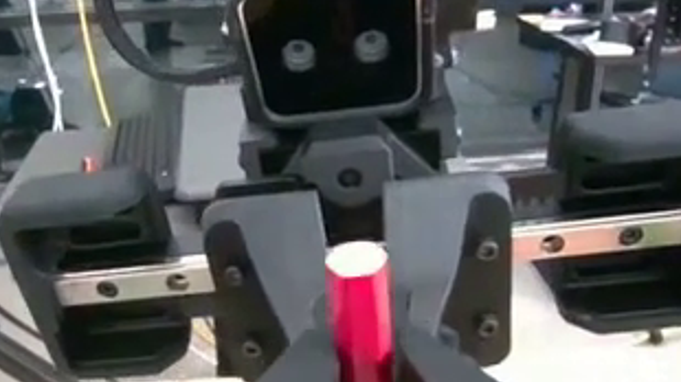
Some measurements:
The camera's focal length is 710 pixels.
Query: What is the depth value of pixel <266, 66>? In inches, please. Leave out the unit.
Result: 7.1
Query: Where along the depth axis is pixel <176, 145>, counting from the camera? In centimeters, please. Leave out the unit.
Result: 132.2
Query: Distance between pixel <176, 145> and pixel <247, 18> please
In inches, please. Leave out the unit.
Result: 46.7
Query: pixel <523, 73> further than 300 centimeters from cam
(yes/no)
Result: Yes.
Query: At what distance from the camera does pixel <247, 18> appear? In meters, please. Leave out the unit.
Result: 0.170
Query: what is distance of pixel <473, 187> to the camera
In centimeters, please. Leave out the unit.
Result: 17.3
